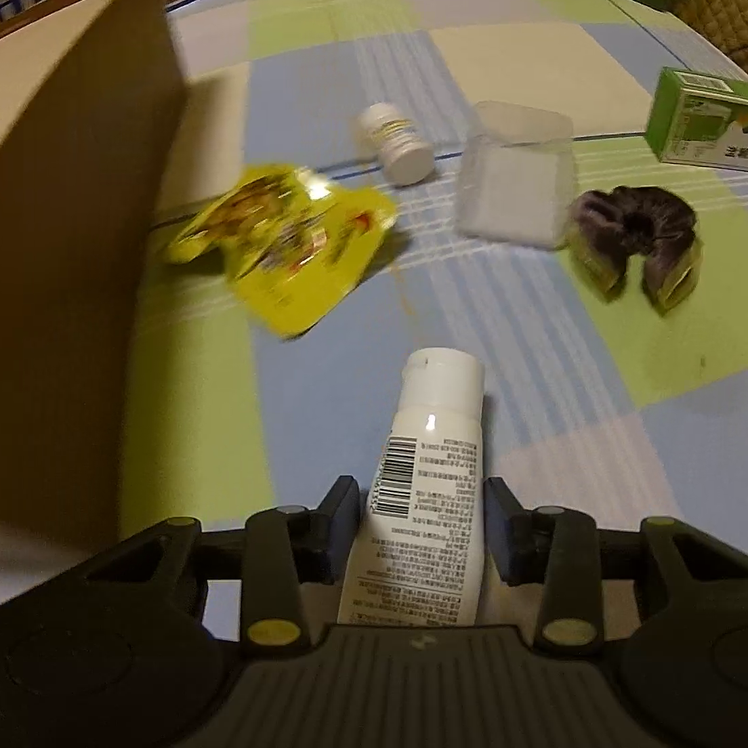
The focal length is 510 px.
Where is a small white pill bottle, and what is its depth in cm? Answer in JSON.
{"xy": [394, 141], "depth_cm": 24.0}
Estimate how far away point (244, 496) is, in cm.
17.4
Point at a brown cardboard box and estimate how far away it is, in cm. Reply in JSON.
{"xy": [34, 253], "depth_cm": 12.9}
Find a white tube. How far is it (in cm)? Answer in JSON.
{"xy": [427, 470], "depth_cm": 13.9}
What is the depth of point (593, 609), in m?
0.066
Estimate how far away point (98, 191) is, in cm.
17.9
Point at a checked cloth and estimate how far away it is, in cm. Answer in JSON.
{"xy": [671, 356], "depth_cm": 20.3}
